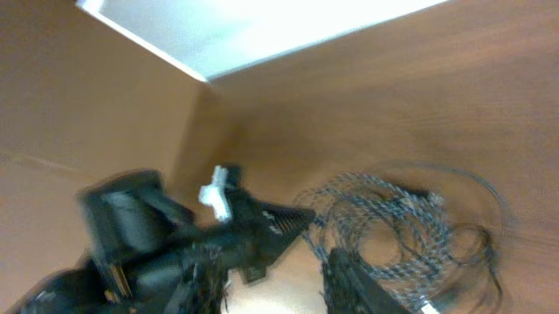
Input: Which sits further from the lens, the point at 441,161 or the point at 73,185? Reply in plain English.
Output: It's the point at 73,185.
Input: Find out if the point at 403,91 is farther than 100 cm from the camera
(Y/N)
Output: N.
Input: Checking: how far is the point at 272,196 from my camera right now? Reply in plain English.
Output: Its depth is about 59.2 cm.
Input: How much distance separates the camera from the point at 376,296? Reply in plain English.
Output: Roughly 6.1 cm from the viewpoint.
Input: the camera and the point at 93,235 less than 50 cm apart? (Y/N)
Output: Y.
Input: So how far away from us is the point at 476,276 in this picture? Reply in plain English.
Output: Approximately 33.6 cm.
Input: How long would a straight line from the point at 441,161 to the point at 376,296 be? Reply in plain English.
Output: 40.3 cm
Input: need distance the point at 93,235 to the point at 272,196
Reply in plain English.
Output: I'd say 39.0 cm.
